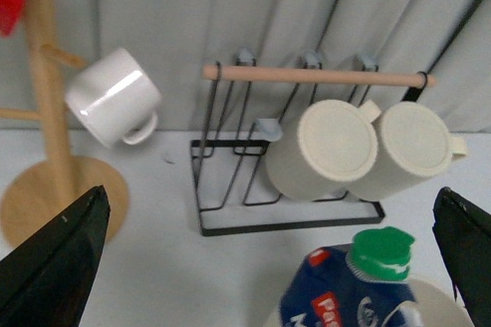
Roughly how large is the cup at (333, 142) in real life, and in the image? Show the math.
Physical span ≈ 12.2 cm
Opposite edges: (280, 191), (376, 105)
Span in pixels = √((376 − 280)² + (191 − 105)²) = 129 px
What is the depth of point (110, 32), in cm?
36.7
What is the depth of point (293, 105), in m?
0.472
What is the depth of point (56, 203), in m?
0.397
